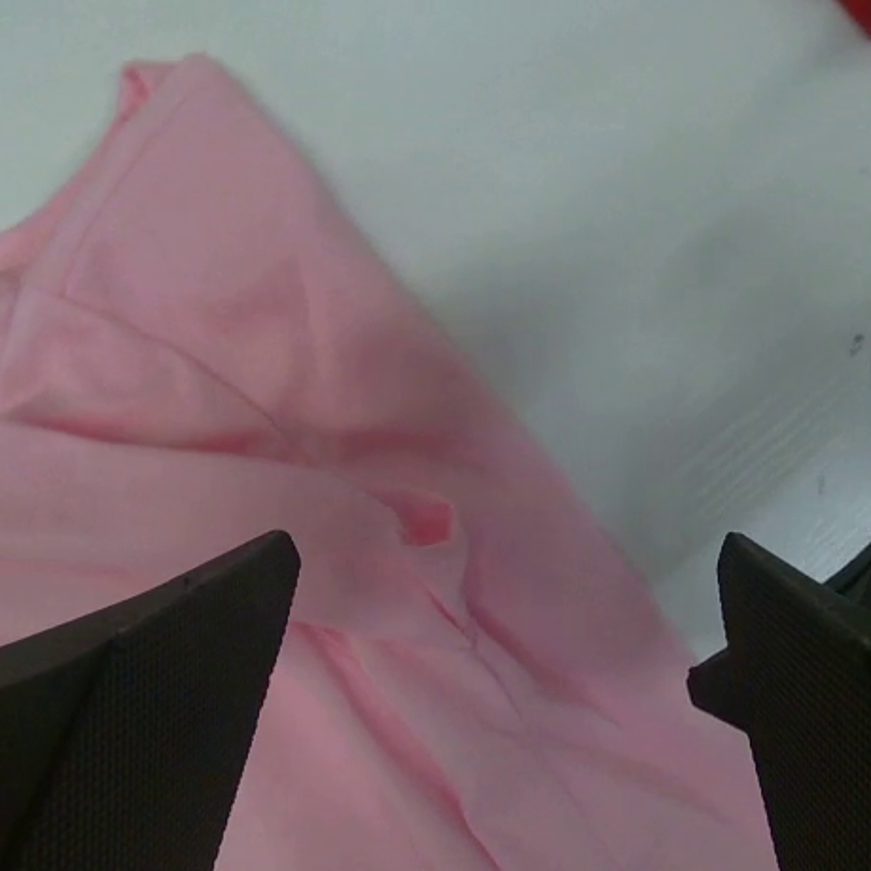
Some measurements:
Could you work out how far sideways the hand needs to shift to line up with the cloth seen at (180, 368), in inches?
Roughly 4.3 in to the left for the cloth seen at (180, 368).
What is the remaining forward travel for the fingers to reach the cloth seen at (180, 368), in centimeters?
It's 9.2 cm.
